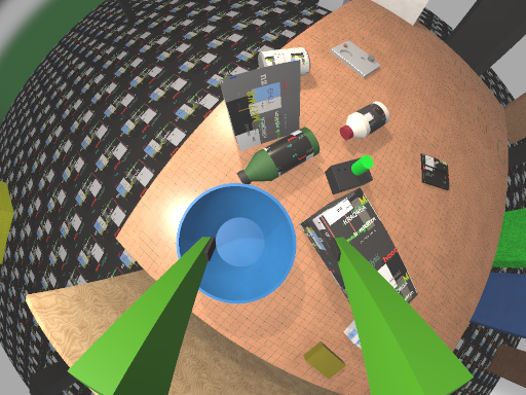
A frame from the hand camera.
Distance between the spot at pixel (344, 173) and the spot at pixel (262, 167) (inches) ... 6.1in
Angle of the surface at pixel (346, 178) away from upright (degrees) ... 90 deg
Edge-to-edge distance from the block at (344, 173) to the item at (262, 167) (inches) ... 1.3in
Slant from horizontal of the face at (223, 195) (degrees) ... 68 deg
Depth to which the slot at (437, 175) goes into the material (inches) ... 0.3in
